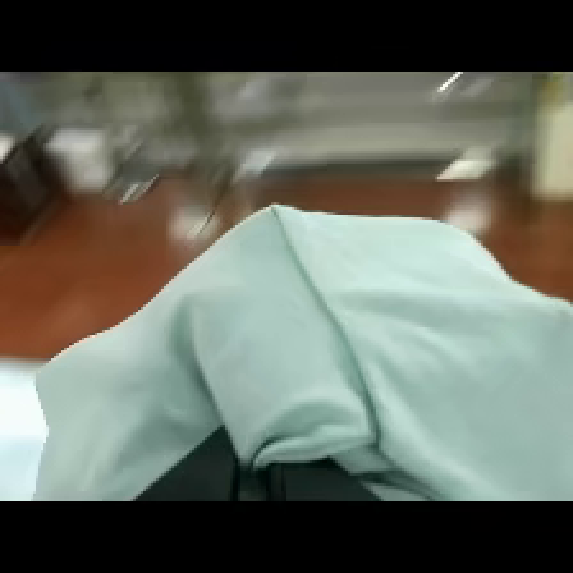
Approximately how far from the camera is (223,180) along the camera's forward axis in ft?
3.512

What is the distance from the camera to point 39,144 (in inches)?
44.24

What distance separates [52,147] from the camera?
1124 mm
